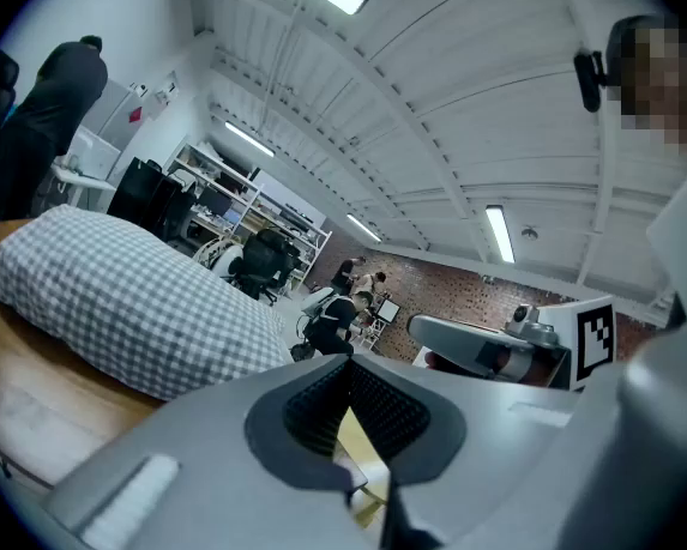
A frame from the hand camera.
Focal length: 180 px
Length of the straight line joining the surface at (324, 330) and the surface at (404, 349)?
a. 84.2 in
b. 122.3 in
a. 84.2 in
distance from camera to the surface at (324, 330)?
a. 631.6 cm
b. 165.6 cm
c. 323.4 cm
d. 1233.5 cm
b. 165.6 cm
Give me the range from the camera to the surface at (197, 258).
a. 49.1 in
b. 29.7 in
a. 49.1 in
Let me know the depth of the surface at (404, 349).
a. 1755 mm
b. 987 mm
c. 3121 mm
c. 3121 mm
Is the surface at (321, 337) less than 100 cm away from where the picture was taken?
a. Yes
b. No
b. No
